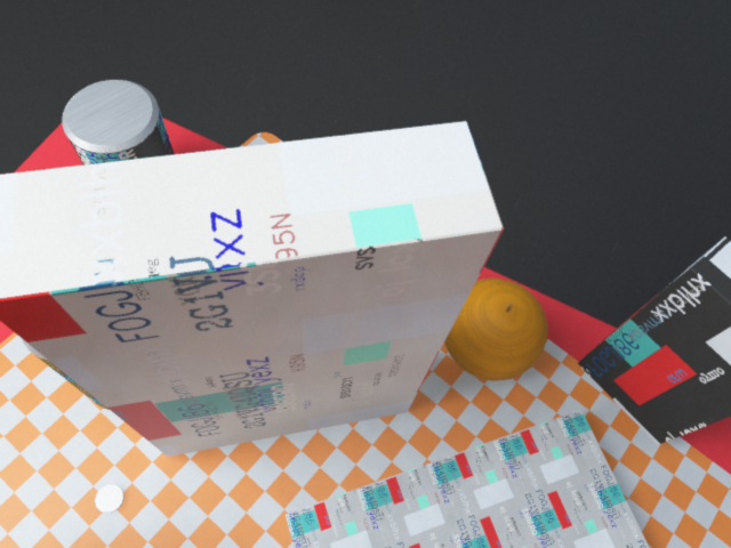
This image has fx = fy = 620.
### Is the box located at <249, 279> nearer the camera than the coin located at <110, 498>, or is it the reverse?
The box is the nearer one.

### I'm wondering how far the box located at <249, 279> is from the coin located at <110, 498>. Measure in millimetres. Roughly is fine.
316 mm

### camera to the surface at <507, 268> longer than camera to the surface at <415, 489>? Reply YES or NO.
YES

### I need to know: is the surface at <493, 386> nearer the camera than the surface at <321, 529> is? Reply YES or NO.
NO

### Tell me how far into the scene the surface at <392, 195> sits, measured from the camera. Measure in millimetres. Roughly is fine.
It's about 244 mm away.

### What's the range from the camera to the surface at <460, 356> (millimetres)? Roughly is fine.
484 mm from the camera.

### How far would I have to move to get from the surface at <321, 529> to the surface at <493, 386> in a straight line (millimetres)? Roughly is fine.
It comes to 184 mm.

